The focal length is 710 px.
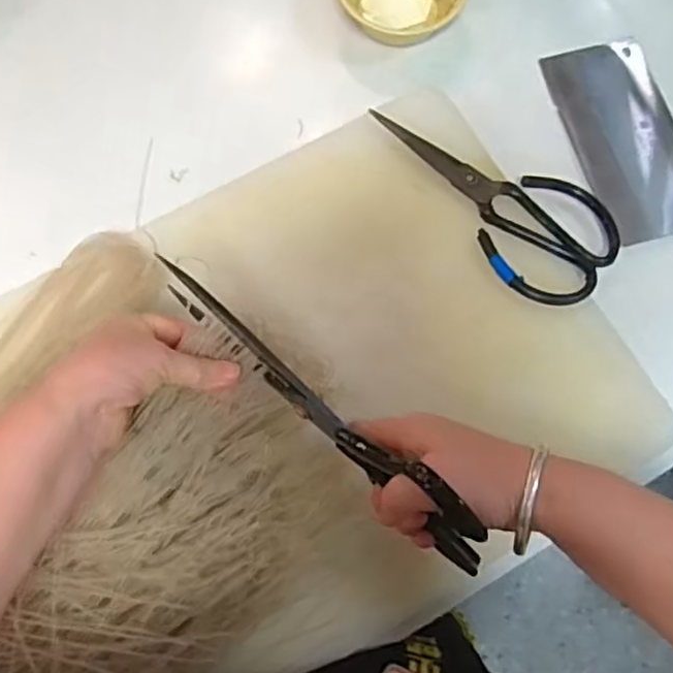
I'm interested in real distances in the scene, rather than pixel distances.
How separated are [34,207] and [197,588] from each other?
33.3 centimetres

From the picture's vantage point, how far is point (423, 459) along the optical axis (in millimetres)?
379

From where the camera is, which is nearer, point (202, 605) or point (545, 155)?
point (202, 605)

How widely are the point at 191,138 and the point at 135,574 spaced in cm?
35.0

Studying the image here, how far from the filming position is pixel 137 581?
1.464 feet

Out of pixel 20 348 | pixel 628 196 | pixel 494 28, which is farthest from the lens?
pixel 494 28

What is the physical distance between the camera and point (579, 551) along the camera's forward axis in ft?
1.174

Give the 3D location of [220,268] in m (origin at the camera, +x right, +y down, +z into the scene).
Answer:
(-0.087, -0.051, 0.543)

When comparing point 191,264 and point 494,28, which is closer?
point 191,264

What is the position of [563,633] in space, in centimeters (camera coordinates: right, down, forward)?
(42.6, 55.8, 131.1)

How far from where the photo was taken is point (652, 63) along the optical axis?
63.3 centimetres

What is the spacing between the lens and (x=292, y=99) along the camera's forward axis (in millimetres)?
615

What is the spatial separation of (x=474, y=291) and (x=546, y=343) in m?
0.067

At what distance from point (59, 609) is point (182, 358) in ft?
0.557

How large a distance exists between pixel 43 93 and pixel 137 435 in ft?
1.099

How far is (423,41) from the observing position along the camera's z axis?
0.634m

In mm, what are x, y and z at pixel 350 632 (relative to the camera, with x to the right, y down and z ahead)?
(10, 202, 481)

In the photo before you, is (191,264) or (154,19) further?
(154,19)

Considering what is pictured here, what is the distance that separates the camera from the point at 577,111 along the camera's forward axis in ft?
2.016

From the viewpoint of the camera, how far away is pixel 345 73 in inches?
24.73

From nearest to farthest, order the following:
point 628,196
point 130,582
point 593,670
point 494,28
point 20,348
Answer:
1. point 130,582
2. point 20,348
3. point 628,196
4. point 494,28
5. point 593,670

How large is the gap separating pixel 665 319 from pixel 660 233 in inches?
2.77

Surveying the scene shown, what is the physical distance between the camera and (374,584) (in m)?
0.486
